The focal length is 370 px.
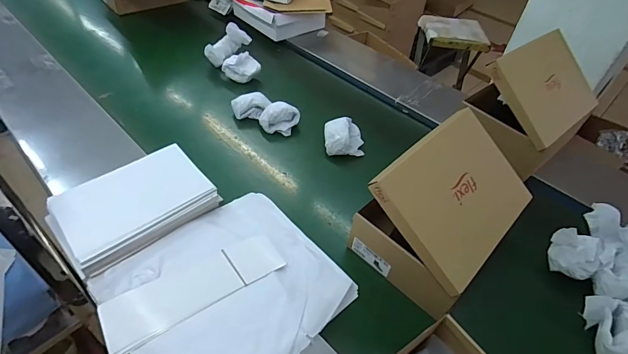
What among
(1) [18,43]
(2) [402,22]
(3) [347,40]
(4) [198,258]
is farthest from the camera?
(2) [402,22]

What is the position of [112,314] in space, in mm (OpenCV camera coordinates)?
(-379, 258, 693)

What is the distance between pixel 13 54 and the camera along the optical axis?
1.256 m

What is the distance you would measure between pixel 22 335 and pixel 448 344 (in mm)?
938

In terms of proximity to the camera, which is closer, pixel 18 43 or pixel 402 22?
pixel 18 43

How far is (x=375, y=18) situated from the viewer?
7.764ft

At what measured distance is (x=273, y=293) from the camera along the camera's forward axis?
0.741 m

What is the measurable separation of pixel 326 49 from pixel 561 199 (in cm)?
120.4

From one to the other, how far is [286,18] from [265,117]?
578 mm

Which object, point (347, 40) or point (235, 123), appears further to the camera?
point (347, 40)

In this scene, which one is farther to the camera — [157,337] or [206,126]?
[206,126]

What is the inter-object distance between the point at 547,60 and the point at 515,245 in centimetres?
53.9

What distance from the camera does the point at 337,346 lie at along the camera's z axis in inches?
27.63

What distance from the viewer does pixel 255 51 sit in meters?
1.471

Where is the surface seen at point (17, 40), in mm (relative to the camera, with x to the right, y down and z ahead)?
(-1009, -465, 1252)

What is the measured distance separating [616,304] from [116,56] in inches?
68.54

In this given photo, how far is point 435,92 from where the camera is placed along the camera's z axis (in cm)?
136.5

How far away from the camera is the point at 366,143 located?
1094 millimetres

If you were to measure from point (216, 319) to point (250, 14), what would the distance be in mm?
1302

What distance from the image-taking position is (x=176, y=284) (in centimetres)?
74.5

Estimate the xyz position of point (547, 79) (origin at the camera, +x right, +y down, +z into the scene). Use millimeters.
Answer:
(662, -276, 1041)

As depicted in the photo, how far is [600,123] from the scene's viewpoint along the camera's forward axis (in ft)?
7.665

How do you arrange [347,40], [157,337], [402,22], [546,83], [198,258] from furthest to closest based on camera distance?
[402,22] > [347,40] > [546,83] > [198,258] > [157,337]
